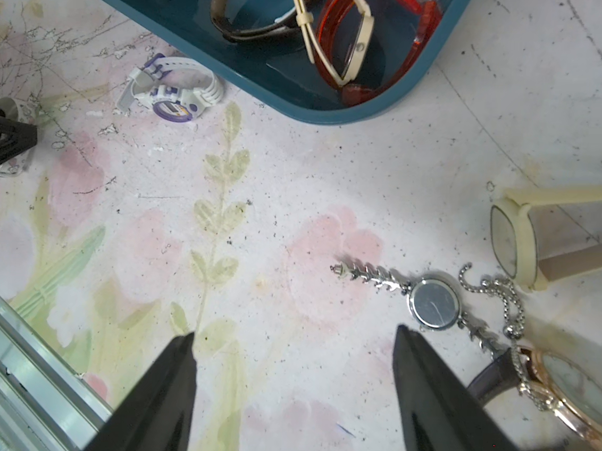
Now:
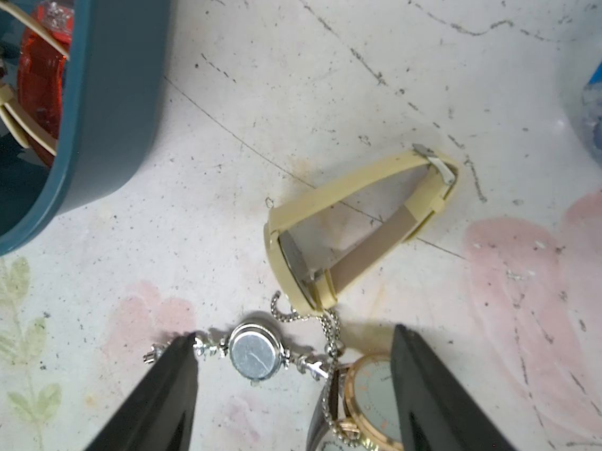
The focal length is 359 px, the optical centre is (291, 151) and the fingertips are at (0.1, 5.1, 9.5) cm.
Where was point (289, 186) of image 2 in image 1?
[514, 179]
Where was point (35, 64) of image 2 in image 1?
[337, 4]
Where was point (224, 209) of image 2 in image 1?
[444, 176]
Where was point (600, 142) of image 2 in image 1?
out of view
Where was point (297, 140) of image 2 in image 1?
[537, 143]
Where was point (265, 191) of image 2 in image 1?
[489, 175]
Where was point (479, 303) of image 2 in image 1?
out of view
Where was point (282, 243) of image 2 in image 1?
[529, 216]
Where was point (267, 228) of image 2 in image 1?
[506, 201]
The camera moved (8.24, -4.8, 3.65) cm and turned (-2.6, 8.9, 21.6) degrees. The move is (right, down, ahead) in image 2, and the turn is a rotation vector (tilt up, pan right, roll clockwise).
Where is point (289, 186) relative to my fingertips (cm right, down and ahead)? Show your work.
In image 1: (514, 179)
Lens distortion: small
Corrected for the turn = (514, 179) rotated by (2.6, -8.9, -21.6) degrees = (437, 94)
Shift in x = 437 - 289 = 148 px
Pixels from centre = 437 - 291 = 146 px
Depth = (focal length × move right - pixels from centre × move ahead) / shift = (359 × 8.24 - 146 × 3.65) / 148 = (2958.16 - 532.9) / 148 = 2425.26 / 148 = 16.4 cm
Right of the camera = (x - centre x) × depth / focal length = (289 - 291) × 16.4 / 359 = -0.1 cm
Down from the camera = (y - centre y) × depth / focal length = (186 - 151) × 16.4 / 359 = 1.6 cm
Offset = (right, down, depth) - fingertips = (-0.1, 1.6, 16.4) - (0.1, 5.1, 9.5) = (-0.2, -3.5, 6.9) cm
Between the fingers? no
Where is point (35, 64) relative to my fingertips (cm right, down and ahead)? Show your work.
In image 1: (337, 4)
Lens distortion: small
Corrected for the turn = (337, 4) rotated by (2.6, -8.9, -21.6) degrees = (221, -12)
Shift in x = 221 - 35 = 186 px
Pixels from centre = 221 - 291 = -70 px
Depth = (focal length × move right - pixels from centre × move ahead) / shift = (359 × 8.24 - (-70) × 3.65) / 186 = (2958.16 - (-255.5)) / 186 = 3213.66 / 186 = 17.3 cm
Right of the camera ≈ -12.3 cm
Down from the camera ≈ -3.9 cm
Offset = (right, down, depth) - fingertips = (-12.3, -3.9, 17.3) - (0.1, 5.1, 9.5) = (-12.4, -9.0, 7.8) cm
Between the fingers? no
